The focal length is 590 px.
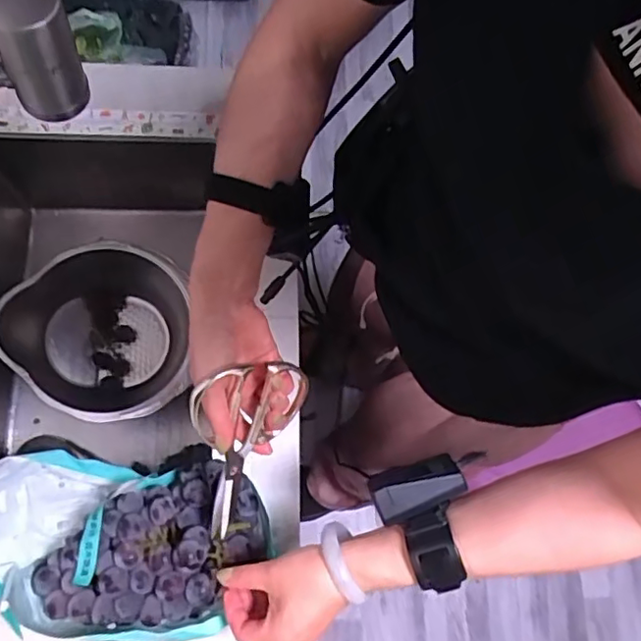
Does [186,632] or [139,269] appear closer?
[186,632]

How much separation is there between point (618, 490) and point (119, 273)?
0.632m

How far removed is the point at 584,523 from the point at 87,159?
0.673m

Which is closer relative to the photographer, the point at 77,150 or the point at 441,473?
the point at 441,473

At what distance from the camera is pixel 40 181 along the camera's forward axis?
78.0 centimetres

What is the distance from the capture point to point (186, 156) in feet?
2.457

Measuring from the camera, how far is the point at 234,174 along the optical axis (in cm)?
44.2

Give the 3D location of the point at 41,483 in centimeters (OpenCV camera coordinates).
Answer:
(-28.8, 16.8, 60.6)

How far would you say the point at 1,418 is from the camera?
806mm

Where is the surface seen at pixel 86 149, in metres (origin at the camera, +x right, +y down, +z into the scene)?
(-0.289, -0.212, 0.715)

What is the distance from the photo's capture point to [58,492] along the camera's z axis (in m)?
0.610

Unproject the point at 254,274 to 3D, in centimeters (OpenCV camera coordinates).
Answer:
(-5.3, -3.7, 47.0)

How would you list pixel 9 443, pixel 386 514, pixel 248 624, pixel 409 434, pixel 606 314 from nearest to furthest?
1. pixel 606 314
2. pixel 386 514
3. pixel 248 624
4. pixel 409 434
5. pixel 9 443

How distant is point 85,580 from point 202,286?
287 millimetres

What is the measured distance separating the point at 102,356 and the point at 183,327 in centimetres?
12.1

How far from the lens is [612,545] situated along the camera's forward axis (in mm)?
394

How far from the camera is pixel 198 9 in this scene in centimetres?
147.0

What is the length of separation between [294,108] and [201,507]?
37.5cm

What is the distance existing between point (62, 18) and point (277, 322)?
1.269ft

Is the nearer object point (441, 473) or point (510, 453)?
point (441, 473)

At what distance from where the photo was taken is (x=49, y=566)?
53.8cm

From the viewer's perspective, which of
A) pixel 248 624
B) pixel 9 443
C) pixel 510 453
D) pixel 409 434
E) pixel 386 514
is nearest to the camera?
pixel 386 514

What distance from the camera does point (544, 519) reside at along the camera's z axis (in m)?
0.408
